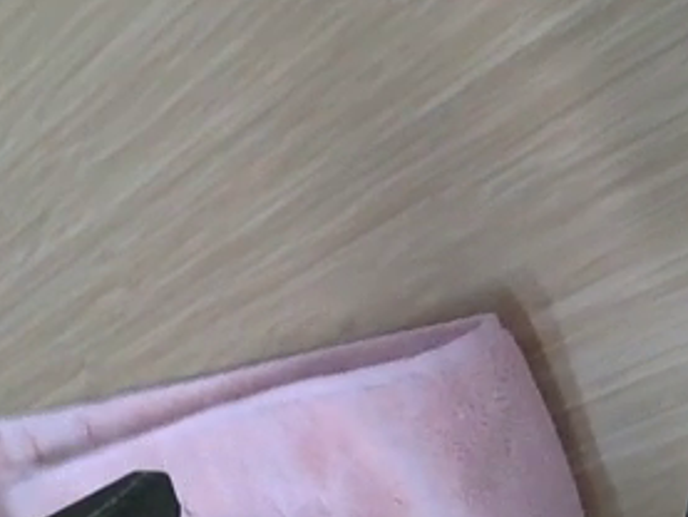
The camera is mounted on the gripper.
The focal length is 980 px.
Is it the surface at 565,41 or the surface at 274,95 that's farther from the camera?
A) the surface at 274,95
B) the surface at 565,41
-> A
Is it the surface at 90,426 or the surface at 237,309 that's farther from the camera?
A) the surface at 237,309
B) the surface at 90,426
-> B
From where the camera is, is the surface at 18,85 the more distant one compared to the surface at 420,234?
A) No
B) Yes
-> B
